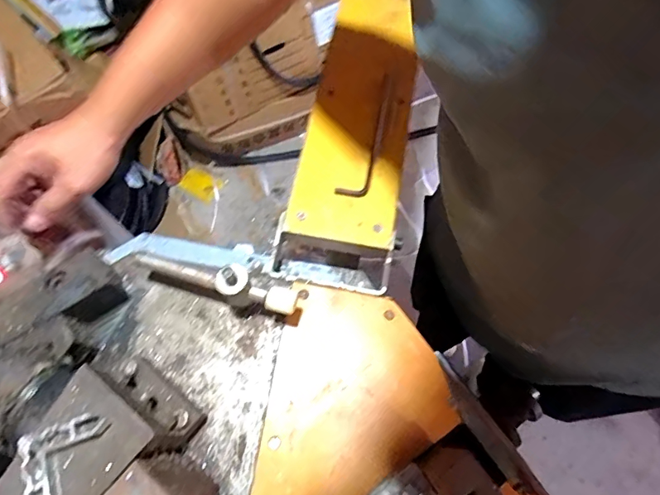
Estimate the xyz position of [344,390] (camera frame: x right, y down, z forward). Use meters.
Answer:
(0.015, 0.141, 0.456)

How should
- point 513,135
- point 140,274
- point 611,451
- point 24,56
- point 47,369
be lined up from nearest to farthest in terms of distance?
1. point 513,135
2. point 47,369
3. point 140,274
4. point 24,56
5. point 611,451

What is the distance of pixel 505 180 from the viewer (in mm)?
264

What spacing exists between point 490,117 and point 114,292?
42.0 cm

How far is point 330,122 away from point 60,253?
0.355 m

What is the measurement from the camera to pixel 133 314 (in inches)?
19.30

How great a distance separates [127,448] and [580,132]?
36.1cm

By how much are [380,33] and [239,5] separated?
0.249m

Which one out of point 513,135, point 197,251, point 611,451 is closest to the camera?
point 513,135

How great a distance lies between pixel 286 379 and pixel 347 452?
9.0 cm

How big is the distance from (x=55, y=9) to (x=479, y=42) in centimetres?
194.8

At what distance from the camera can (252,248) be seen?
1550mm

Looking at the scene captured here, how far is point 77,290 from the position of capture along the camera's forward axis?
0.448 metres

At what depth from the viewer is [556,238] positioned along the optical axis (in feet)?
0.841

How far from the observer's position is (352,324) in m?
0.482

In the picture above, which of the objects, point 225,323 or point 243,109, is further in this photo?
point 243,109

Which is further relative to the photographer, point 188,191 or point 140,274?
point 188,191

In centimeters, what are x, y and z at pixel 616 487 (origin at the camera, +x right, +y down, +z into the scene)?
(86.7, 72.9, 136.3)

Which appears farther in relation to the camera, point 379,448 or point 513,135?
point 379,448

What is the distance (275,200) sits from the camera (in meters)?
1.618

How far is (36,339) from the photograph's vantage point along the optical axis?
431mm

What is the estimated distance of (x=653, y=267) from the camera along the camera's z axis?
0.214m

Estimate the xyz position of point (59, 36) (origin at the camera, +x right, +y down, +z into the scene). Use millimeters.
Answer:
(-947, -740, 1702)
